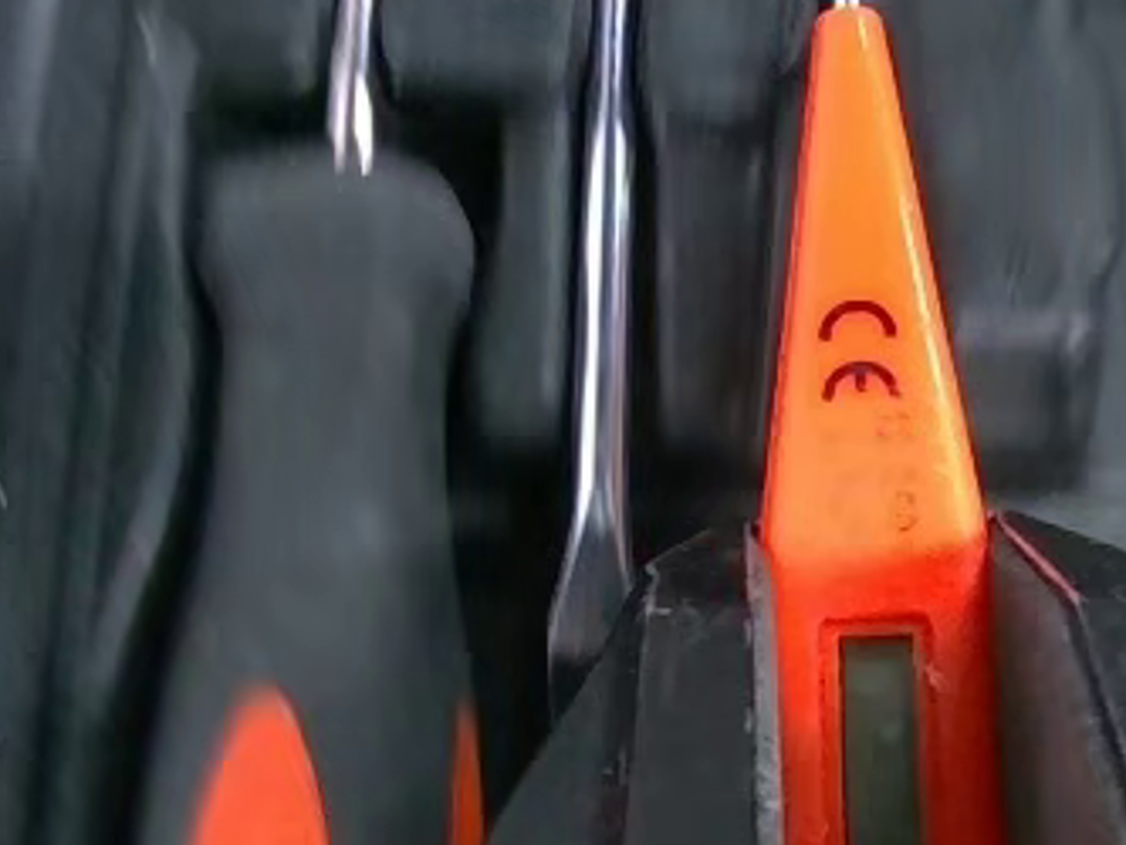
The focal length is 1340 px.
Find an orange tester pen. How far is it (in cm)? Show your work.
Position in the image: (857, 407)
Edge pixels: (766, 557), (989, 552)
Apparent span = √((989 − 766)² + (557 − 552)²) = 223 px
Physical span ≈ 1.6 cm
Depth = focal length × physical span ÷ apparent span = 1340 × 1.6 ÷ 223 = 9.6 cm
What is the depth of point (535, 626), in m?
0.11
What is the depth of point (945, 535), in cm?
9.4
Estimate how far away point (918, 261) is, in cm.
10.2
